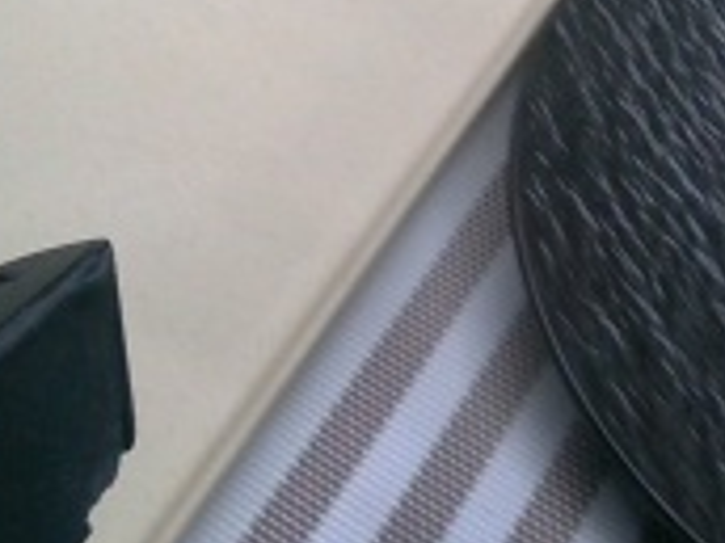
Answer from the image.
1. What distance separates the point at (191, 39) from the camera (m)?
0.244
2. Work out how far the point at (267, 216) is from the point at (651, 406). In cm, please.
9.8
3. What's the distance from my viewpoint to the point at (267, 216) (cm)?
22.0
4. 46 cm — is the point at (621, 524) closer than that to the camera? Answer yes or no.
yes
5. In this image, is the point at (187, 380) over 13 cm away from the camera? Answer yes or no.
yes
